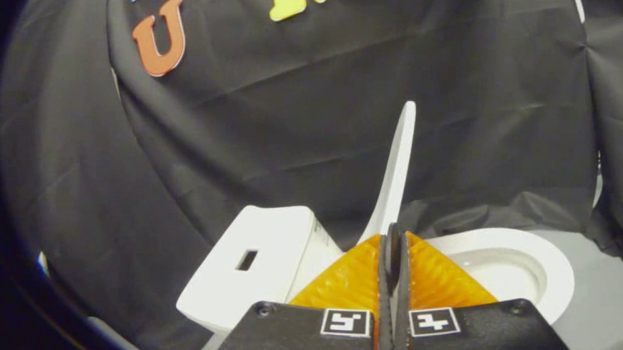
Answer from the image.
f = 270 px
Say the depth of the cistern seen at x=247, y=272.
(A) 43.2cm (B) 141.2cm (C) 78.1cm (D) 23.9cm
A
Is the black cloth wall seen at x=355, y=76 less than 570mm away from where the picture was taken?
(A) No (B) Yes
A
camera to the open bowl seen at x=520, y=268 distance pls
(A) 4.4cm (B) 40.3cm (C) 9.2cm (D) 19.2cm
B
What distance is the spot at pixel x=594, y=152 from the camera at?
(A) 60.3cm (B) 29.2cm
A
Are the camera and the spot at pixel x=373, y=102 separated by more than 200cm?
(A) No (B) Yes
A
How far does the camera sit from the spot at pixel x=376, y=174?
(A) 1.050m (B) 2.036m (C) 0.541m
A
